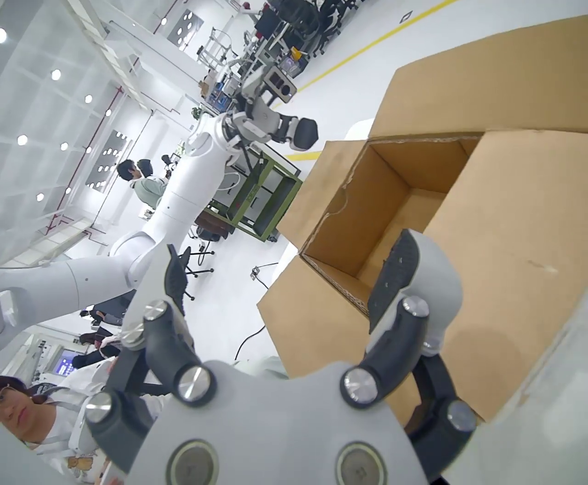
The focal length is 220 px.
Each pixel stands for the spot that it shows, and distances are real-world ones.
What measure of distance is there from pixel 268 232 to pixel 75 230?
5730mm

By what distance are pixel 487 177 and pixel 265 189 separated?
2.048 m

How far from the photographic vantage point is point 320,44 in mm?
3587

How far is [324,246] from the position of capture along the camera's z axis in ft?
1.344

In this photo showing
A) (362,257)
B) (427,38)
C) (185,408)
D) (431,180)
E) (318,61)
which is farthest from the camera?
(318,61)

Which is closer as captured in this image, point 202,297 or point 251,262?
point 251,262

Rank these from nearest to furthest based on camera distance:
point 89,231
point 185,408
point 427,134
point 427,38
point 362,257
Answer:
1. point 185,408
2. point 427,134
3. point 362,257
4. point 427,38
5. point 89,231

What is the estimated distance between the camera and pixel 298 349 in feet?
0.921

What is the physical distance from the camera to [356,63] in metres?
2.417

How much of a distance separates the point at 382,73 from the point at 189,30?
5271mm

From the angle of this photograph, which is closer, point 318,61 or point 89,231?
point 318,61

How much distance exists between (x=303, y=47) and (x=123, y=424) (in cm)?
500.6

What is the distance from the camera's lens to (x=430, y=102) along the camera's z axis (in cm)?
27.4

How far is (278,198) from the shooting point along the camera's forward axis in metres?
2.091

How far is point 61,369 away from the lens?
3.712 metres

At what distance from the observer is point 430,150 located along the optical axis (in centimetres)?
30.2

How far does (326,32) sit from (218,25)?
9.714ft

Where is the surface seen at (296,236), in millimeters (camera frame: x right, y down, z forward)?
(22, 4, 427)

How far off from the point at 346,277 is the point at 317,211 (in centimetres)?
13.1

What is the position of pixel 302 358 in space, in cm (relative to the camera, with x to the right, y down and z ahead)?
(2.3, 15.4, 27.1)

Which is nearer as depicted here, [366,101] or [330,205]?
[330,205]

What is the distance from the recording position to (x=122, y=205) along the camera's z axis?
17.344ft

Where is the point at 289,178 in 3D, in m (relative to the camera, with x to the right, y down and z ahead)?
(0.039, -0.536, 2.084)
